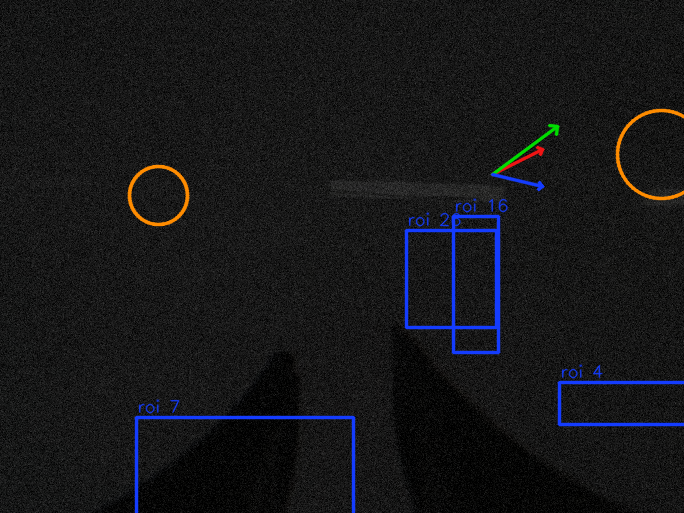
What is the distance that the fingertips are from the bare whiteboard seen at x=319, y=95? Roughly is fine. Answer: 0.31 m
